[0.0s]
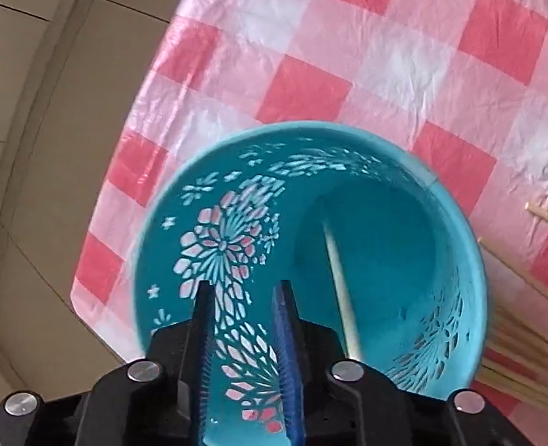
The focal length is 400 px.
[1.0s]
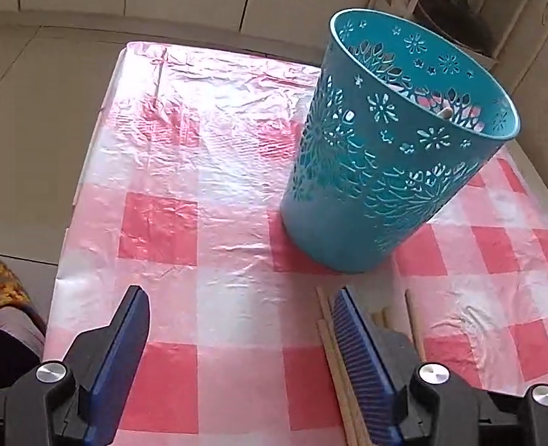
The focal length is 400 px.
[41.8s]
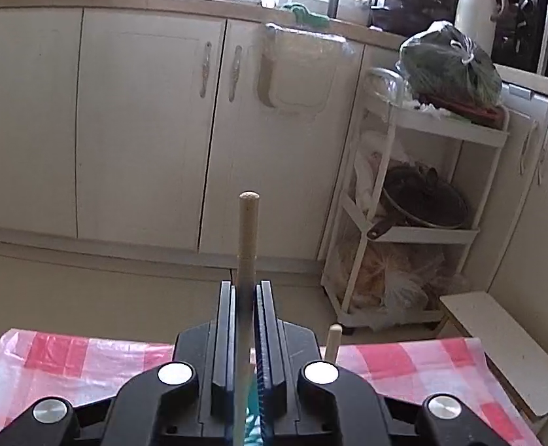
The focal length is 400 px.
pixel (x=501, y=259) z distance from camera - 93.7 cm
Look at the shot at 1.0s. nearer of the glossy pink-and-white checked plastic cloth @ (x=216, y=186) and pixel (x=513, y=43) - the glossy pink-and-white checked plastic cloth @ (x=216, y=186)
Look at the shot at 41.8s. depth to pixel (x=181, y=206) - 111.6 cm
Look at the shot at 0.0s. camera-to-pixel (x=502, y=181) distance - 23.9 cm
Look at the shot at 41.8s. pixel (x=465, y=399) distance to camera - 36.1 cm
